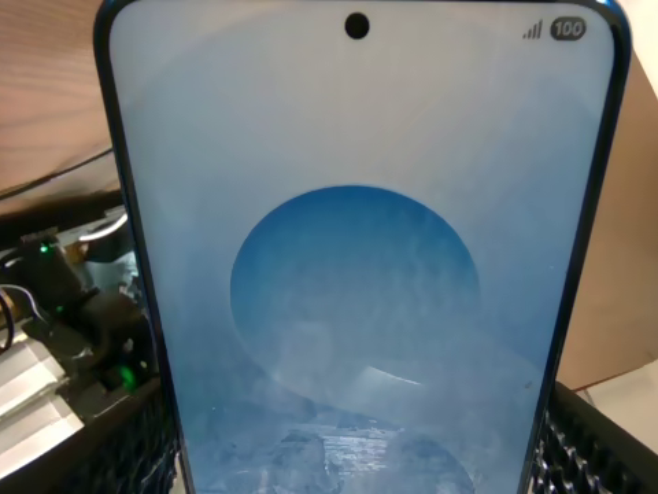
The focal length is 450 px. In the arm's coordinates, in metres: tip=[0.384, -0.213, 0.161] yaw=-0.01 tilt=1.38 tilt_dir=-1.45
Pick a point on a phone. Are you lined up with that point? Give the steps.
Phone: at (362, 142)
Going straight down, the gripper lands at: (356, 405)
Offset right in the image ≈ 0.030 m
Offset up in the image ≈ 0.017 m
Image right, in the arm's axes = (cos(yaw), sin(yaw)) = (cos(-0.01), sin(-0.01)) = (1.000, -0.010)
Image up, in the arm's axes = (-sin(yaw), cos(yaw)) = (0.010, 1.000)
Move = offset right × image right + offset up × image up = 0.030 × (1.000, -0.010) + 0.017 × (0.010, 1.000) = (0.030, 0.017) m
Target = tip + move = (0.384, -0.213) + (0.030, 0.017) = (0.414, -0.196) m
Length of the move = √(0.030² + 0.017²) = 0.034 m
Lined up (within 0.02 m)? 0.034 ≥ 0.02, so no
